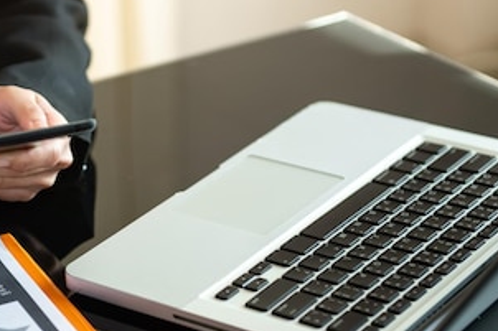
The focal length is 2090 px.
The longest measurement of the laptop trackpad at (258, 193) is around 12.1 centimeters.
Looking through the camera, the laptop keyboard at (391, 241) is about 146.4 centimeters away.
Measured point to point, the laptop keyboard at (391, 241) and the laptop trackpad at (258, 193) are 13.8 centimeters apart.
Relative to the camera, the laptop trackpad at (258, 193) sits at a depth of 156.9 centimeters.
